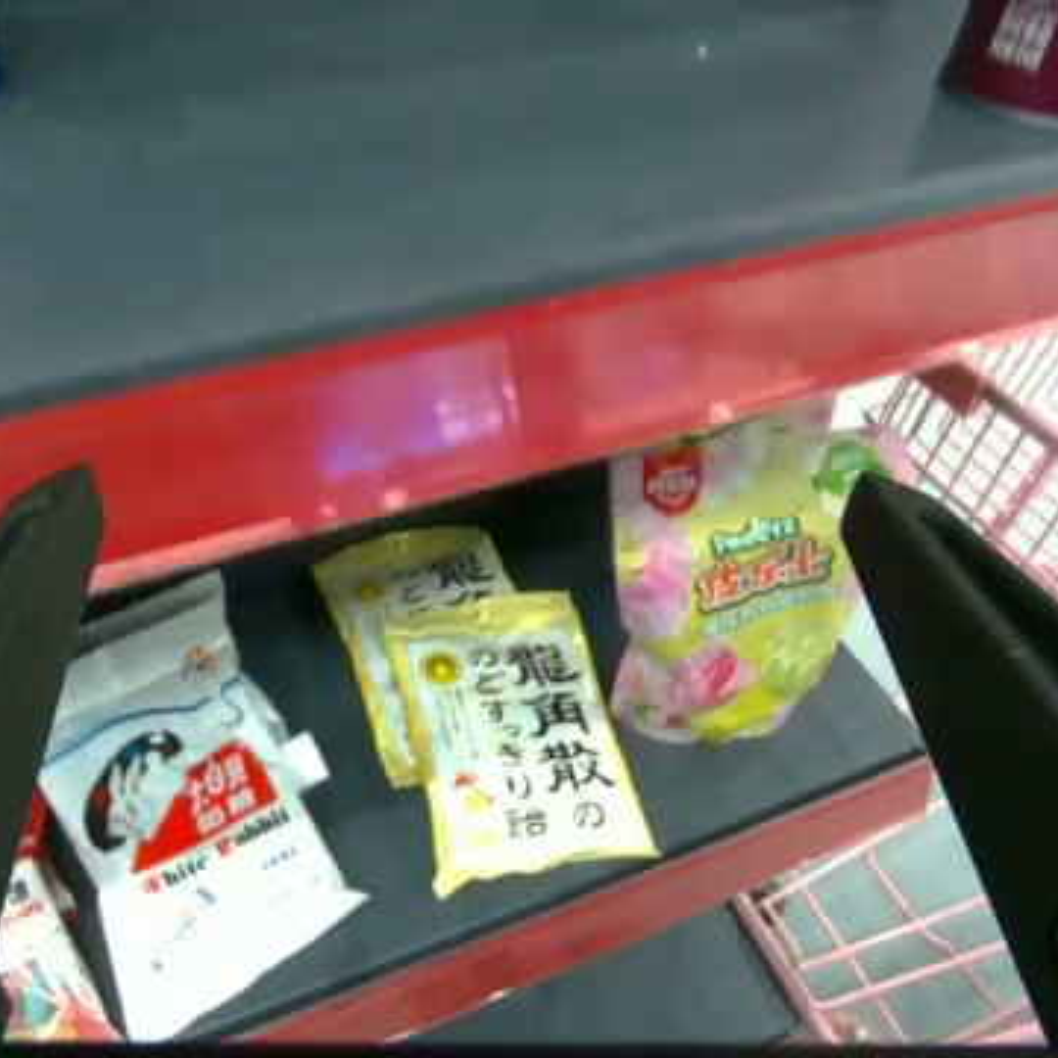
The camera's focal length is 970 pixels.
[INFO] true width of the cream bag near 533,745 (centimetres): 12.0
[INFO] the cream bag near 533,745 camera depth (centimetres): 57.9
